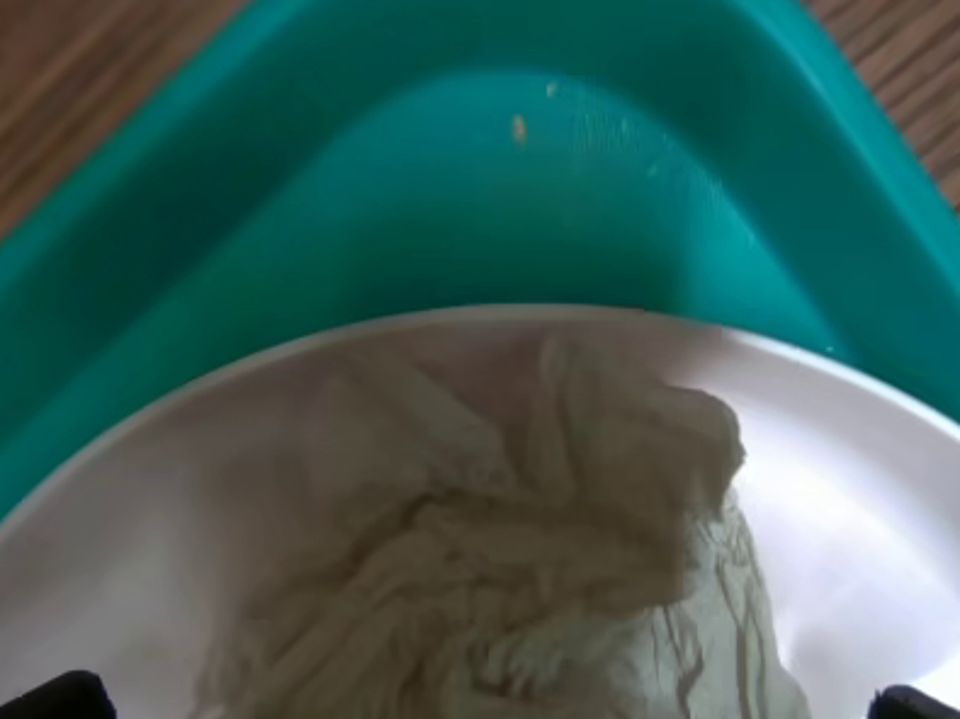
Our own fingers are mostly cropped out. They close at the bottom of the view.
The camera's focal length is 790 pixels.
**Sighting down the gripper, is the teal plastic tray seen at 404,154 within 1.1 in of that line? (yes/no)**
no

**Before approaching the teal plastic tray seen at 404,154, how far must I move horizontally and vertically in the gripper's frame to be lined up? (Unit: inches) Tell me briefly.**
You'd move 0.4 in left and 2.3 in up.

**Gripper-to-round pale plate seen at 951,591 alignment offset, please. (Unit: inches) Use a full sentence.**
Move 2.5 in right and 0.3 in up to align with the round pale plate seen at 951,591.

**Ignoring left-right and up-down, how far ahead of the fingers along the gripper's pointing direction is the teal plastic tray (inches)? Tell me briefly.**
It's 1.8 in.

